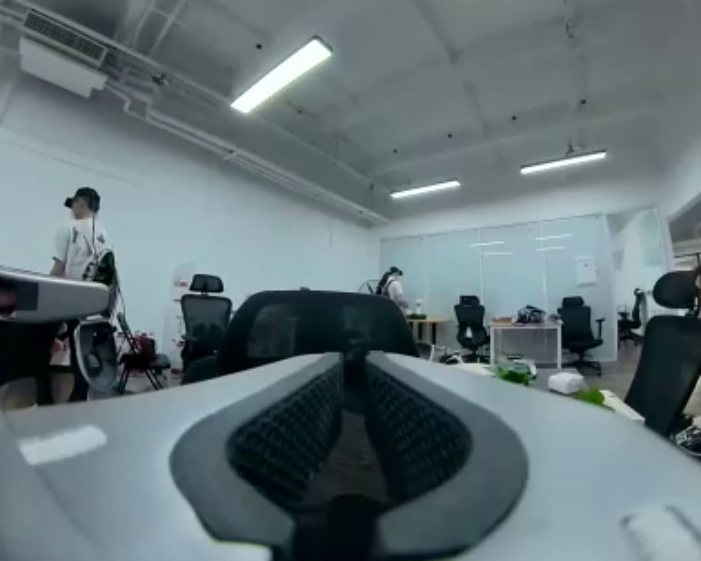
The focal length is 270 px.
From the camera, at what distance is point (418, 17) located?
6.122 ft

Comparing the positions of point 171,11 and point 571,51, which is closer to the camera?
point 171,11

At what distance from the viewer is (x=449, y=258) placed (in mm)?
5181

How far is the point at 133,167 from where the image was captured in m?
2.528

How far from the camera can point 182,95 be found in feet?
7.761

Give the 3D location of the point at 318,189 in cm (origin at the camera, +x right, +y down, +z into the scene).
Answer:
(-50.9, -141.6, 412.5)

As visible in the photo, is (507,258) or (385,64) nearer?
(385,64)

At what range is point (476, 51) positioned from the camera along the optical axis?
222.6cm

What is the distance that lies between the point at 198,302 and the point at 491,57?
4.142m

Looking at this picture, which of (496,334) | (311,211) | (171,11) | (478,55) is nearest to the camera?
(171,11)

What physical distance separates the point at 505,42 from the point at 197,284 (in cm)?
414.9

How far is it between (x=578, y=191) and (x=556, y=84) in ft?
6.677

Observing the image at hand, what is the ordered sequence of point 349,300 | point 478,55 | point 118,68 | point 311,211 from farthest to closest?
point 311,211, point 478,55, point 118,68, point 349,300

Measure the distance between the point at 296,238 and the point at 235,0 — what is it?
3.476 meters

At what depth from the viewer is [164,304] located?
3.012 metres

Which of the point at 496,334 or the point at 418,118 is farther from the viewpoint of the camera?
the point at 496,334

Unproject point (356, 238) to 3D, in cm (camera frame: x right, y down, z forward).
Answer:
(13.4, -87.4, 575.3)

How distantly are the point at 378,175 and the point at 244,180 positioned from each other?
269.3cm

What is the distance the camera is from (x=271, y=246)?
4.162 meters

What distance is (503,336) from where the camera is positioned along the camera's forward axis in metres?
4.134

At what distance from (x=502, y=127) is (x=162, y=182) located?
16.459ft

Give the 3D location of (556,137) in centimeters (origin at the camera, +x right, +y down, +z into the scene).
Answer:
(344.1, -219.6, 344.7)

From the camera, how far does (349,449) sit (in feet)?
1.607
